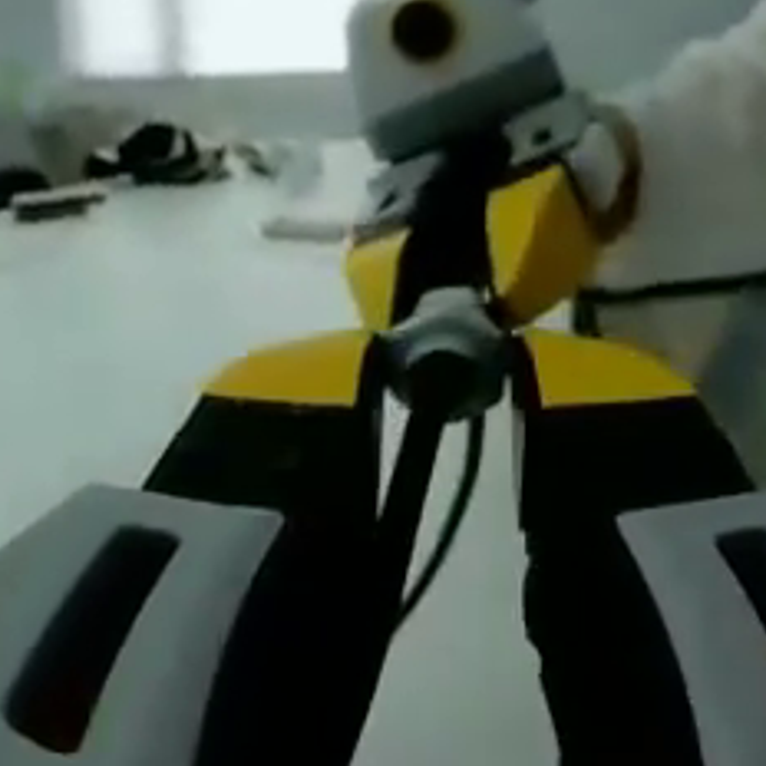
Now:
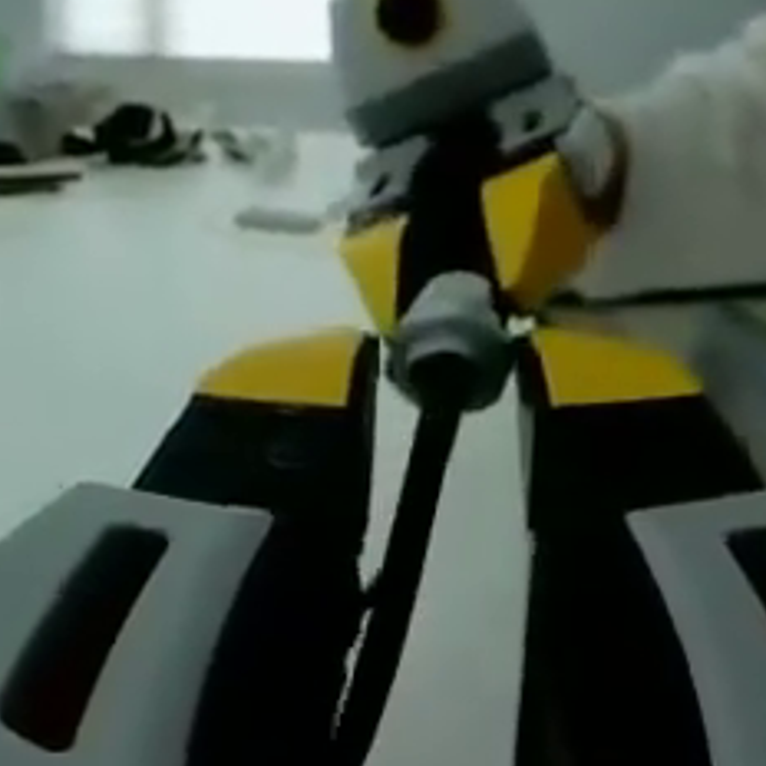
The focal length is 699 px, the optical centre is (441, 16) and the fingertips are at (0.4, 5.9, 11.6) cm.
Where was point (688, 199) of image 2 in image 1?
[704, 188]
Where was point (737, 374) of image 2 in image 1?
[762, 357]
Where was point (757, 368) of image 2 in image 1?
out of view
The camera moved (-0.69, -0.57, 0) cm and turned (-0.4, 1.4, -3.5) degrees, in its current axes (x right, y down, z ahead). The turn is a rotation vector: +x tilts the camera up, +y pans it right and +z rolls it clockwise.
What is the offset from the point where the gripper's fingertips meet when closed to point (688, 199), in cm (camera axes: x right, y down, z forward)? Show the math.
Match in image 1: (704, 188)
Lens distortion: large, but it mostly cancels out here
Without the rotation = (704, 188) rotated by (0.4, -1.4, 3.5) degrees = (674, 196)
Disparity in x = 674 - 688 = -14 px
Pixels from centre = 674 - 441 = 233 px
Depth = (focal length · move right - pixels from centre · move ahead) / disparity = (699 · (-0.69) - 233 · 0) / (-14) = (-482.31 - 0) / (-14) = -482.31 / (-14) = 34.5 cm
Right of the camera ≈ 13.0 cm
Down from the camera ≈ 9.7 cm
Offset = (right, down, depth) - fingertips = (13.0, 9.7, 34.5) - (0.4, 5.9, 11.6) = (12.6, 3.8, 22.9) cm
Would the fingertips close on that exact spot? no
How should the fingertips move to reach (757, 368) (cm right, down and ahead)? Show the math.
Match in image 1: out of view, so can't triangulate
Depth by eye ≈ 28.7 cm
Right of the camera ≈ 15.6 cm
Down from the camera ≈ 17.3 cm
Offset = (right, down, depth) - fingertips = (15.6, 17.3, 28.7) - (0.4, 5.9, 11.6) = (15.2, 11.4, 17.1) cm
Would the fingertips close on that exact spot? no
